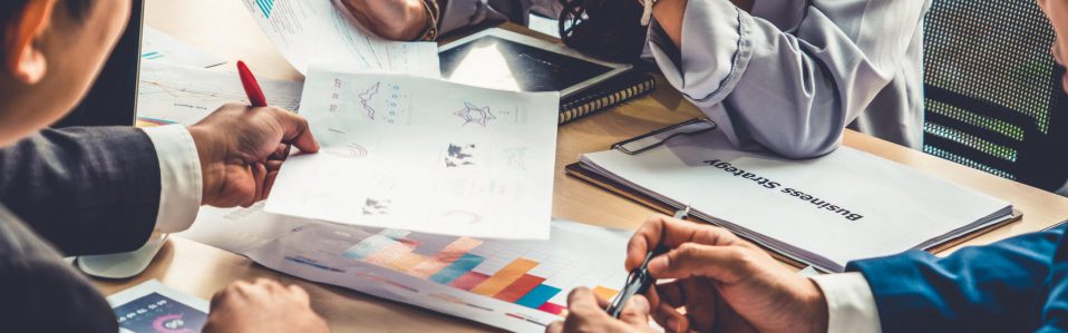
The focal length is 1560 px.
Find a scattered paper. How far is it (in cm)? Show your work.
Pixel: (423, 157)
Endpoints: (291, 157), (554, 164)
Size in the image = √((554 − 291)² + (164 − 157)²) = 263 px
Actual size ≈ 19.5 cm
Distance from the camera = focal length × actual size / size in the image = 1560 × 19.5 / 263 = 115.7 cm
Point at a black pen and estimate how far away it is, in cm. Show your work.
Pixel: (640, 275)
Endpoints: (612, 316), (689, 206)
Size in the image = √((689 − 612)² + (316 − 206)²) = 134 px
Actual size ≈ 8.8 cm
Distance from the camera = focal length × actual size / size in the image = 1560 × 8.8 / 134 = 102.4 cm
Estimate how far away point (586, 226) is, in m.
1.149
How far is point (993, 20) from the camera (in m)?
1.383
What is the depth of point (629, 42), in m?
1.449
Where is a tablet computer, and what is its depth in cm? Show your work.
Pixel: (523, 64)
Endpoints: (438, 52), (625, 70)
Size in the image = √((625 − 438)² + (70 − 52)²) = 188 px
Actual size ≈ 17.4 cm
Distance from the camera = focal length × actual size / size in the image = 1560 × 17.4 / 188 = 144.4 cm
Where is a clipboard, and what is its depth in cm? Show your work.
Pixel: (668, 209)
Endpoints: (568, 166), (1019, 219)
Size in the image = √((1019 − 568)² + (219 − 166)²) = 454 px
Actual size ≈ 37.2 cm
Distance from the camera = focal length × actual size / size in the image = 1560 × 37.2 / 454 = 127.8 cm
